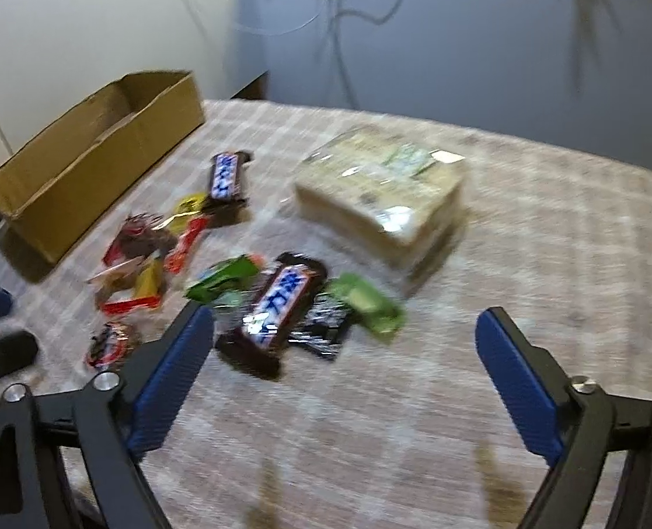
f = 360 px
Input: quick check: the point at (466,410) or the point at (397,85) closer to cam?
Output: the point at (466,410)
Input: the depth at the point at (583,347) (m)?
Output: 0.169 m
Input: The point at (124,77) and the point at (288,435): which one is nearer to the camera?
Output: the point at (288,435)
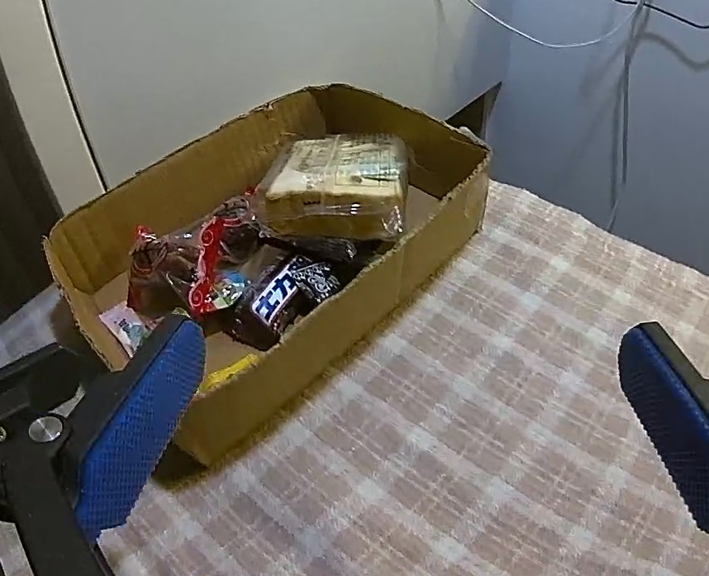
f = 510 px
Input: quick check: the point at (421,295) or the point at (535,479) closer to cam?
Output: the point at (535,479)
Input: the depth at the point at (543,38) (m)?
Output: 0.649 m
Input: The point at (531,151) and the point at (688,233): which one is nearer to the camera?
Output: the point at (688,233)
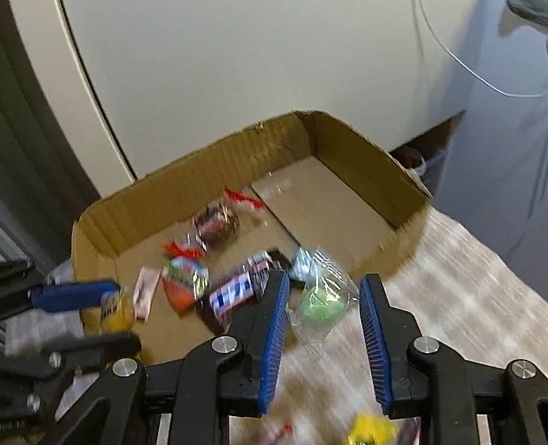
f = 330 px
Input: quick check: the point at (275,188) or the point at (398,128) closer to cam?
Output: the point at (275,188)
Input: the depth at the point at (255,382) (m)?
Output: 0.072 m
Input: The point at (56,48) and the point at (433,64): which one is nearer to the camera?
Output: the point at (56,48)
